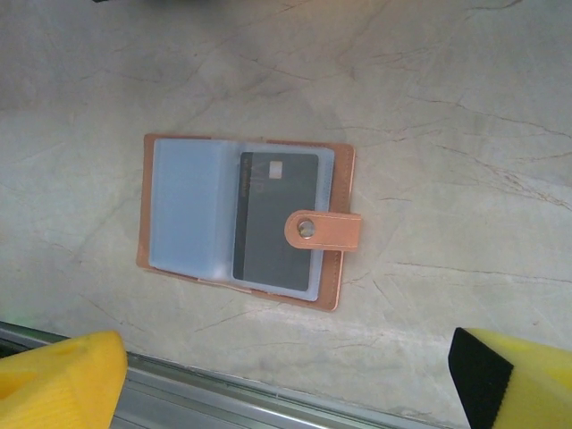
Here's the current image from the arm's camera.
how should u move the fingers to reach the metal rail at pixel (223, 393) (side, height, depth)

Should be 4.5 cm left, 15.8 cm down and 10.5 cm forward.

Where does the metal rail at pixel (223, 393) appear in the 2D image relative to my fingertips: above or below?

The metal rail at pixel (223, 393) appears below the fingertips in the 2D image.

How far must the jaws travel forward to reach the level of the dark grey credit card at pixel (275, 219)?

About 13.3 cm.

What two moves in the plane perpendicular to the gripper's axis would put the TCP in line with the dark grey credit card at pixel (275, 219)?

To line the gripper up with the dark grey credit card at pixel (275, 219) in its own frame, it should move 0.6 cm left and 2.9 cm down.

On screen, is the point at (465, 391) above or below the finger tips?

In the image, the point at (465, 391) is below the finger tips.

